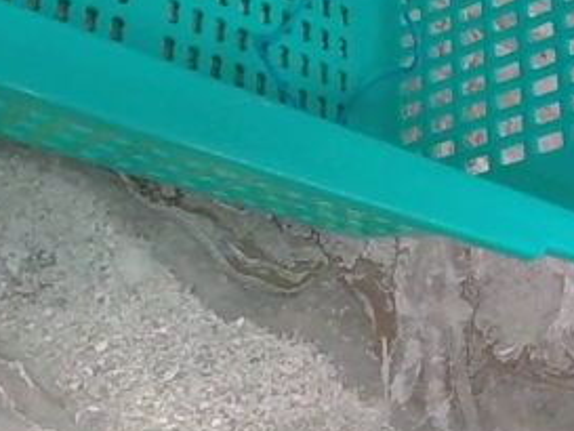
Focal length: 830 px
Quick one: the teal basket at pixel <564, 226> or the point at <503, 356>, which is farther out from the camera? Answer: It would be the point at <503, 356>.
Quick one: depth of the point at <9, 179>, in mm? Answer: Approximately 238mm.
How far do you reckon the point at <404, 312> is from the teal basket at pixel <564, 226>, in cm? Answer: About 11.2cm apart.
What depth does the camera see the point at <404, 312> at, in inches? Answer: It's 12.0in away.
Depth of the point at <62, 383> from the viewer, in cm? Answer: Maybe 22.9cm.
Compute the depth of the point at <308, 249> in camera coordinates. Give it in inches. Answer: 11.4in from the camera.
